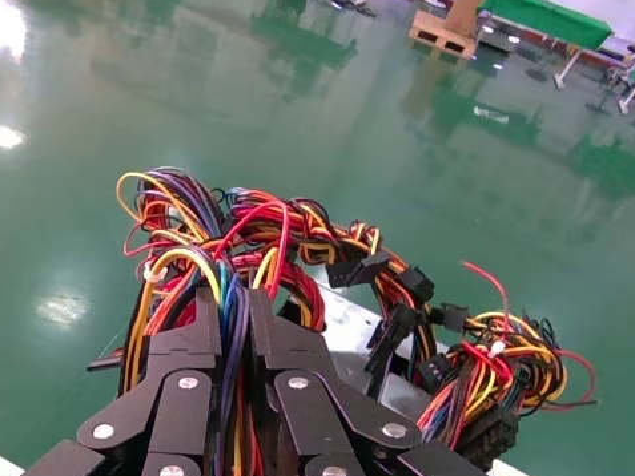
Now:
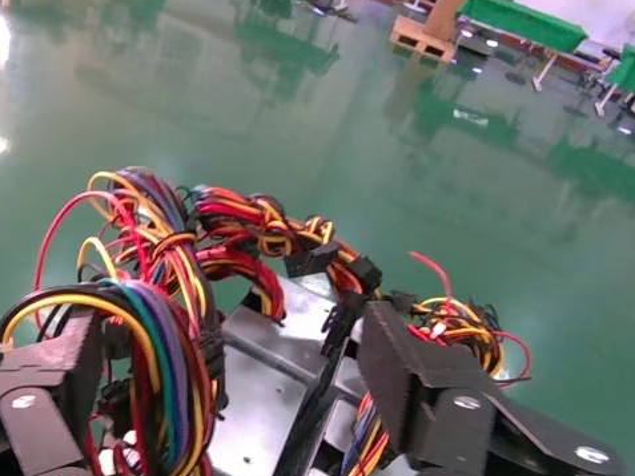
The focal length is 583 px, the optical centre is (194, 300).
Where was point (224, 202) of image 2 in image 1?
[263, 206]
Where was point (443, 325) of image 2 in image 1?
[502, 343]
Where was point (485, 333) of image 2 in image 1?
[545, 351]
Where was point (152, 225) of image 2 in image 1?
[184, 229]
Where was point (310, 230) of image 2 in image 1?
[356, 238]
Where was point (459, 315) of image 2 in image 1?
[517, 332]
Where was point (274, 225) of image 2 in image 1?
[318, 231]
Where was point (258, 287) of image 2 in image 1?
[297, 297]
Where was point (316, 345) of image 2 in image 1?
[359, 360]
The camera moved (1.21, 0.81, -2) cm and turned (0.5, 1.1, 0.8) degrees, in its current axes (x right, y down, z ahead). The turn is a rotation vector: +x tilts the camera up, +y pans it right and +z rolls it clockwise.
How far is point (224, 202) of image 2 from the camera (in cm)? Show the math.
Same point in image 1: (263, 206)
Lens distortion: small
Without the rotation = (263, 206) rotated by (-0.5, -1.1, -0.8) degrees = (250, 211)
Parallax in x = 250 - 224 = 26 px
Pixels from centre = 250 - 194 = 56 px
Depth = (focal length · move right - pixels from centre · move ahead) / parallax = (583 · 1.21 - 56 · (-2)) / 26 = (705.43 - (-112)) / 26 = 817.43 / 26 = 31.4 cm
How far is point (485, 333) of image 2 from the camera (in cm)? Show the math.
Same point in image 1: (545, 351)
Lens distortion: small
Without the rotation = (545, 351) rotated by (-0.5, -1.1, -0.8) degrees = (531, 351)
Parallax in x = 531 - 485 = 46 px
Pixels from centre = 531 - 194 = 337 px
Depth = (focal length · move right - pixels from centre · move ahead) / parallax = (583 · 1.21 - 337 · (-2)) / 46 = (705.43 - (-674)) / 46 = 1379.43 / 46 = 30.0 cm
